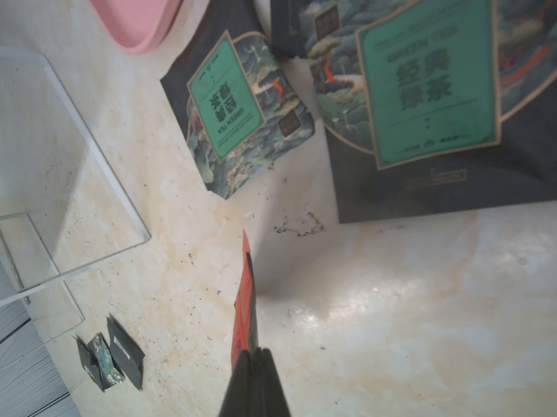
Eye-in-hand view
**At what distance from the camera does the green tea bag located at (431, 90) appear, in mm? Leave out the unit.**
89

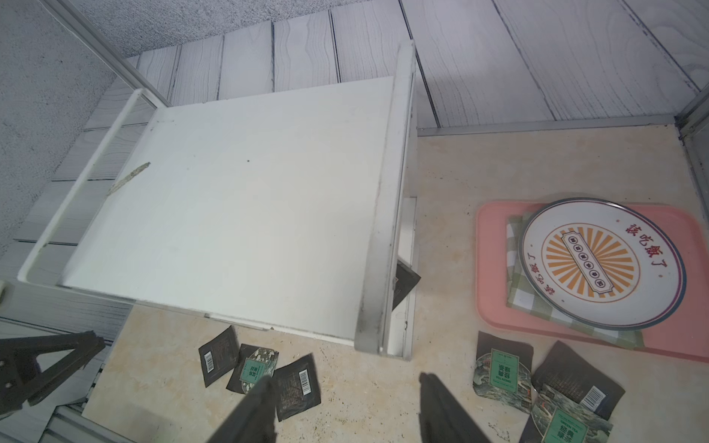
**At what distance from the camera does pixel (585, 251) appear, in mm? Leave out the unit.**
405

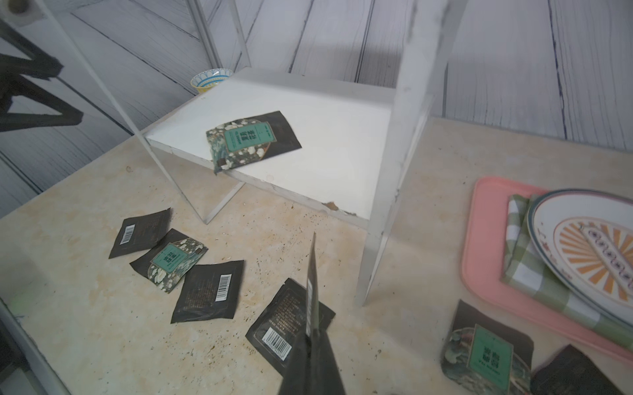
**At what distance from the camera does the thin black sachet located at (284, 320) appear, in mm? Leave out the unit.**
273

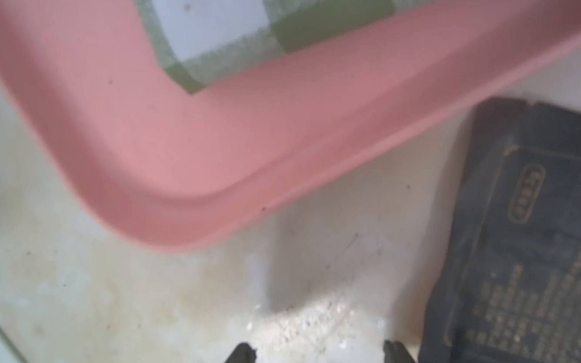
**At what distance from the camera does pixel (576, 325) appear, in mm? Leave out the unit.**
71

